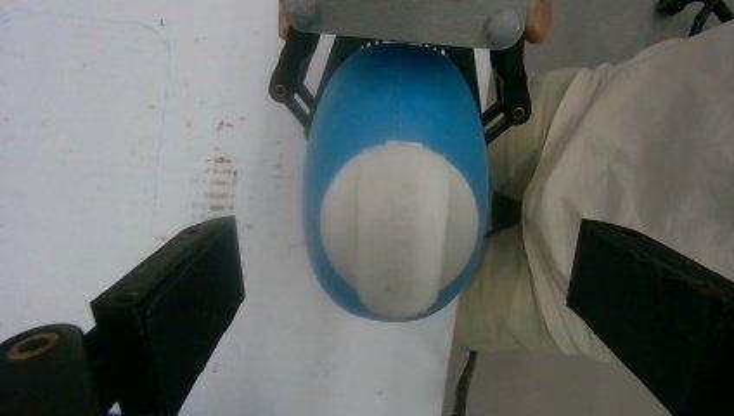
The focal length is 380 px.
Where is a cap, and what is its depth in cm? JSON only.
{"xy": [399, 229], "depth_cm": 7.4}
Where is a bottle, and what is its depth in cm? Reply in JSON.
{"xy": [393, 111], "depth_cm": 9.4}
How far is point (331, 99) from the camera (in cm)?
11.0
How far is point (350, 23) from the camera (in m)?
0.09
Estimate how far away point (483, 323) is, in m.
0.52
